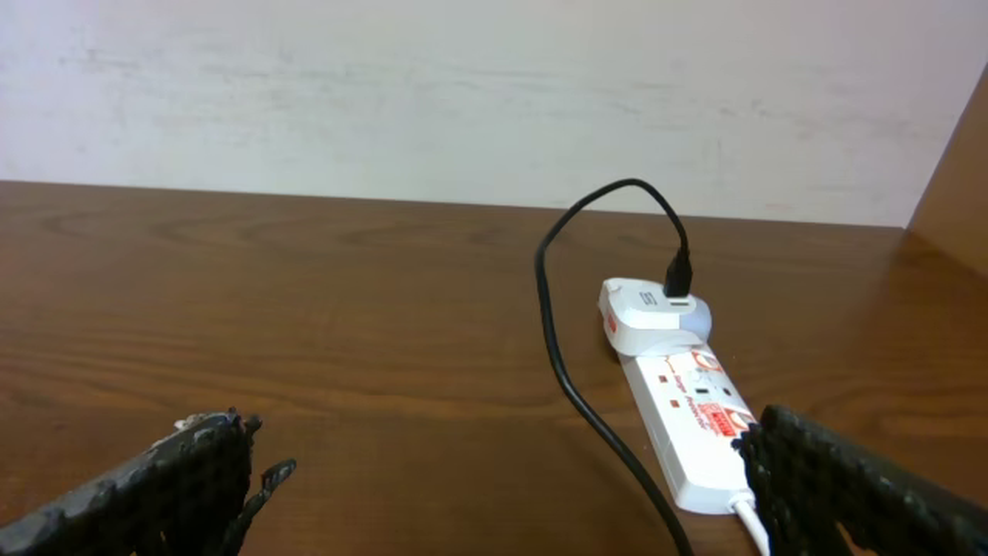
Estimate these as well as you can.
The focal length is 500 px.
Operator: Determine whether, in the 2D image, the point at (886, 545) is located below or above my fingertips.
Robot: The point at (886, 545) appears below the fingertips in the 2D image.
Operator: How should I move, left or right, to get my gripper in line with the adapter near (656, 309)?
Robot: My answer: right.
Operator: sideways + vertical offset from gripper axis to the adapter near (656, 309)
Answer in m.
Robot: It's 0.115 m right and 0.095 m down.
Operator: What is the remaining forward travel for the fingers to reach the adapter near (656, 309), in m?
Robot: Roughly 0.236 m ahead of the tips.
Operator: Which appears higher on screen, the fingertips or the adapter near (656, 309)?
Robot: In the photo, the adapter near (656, 309) appears higher than the fingertips.
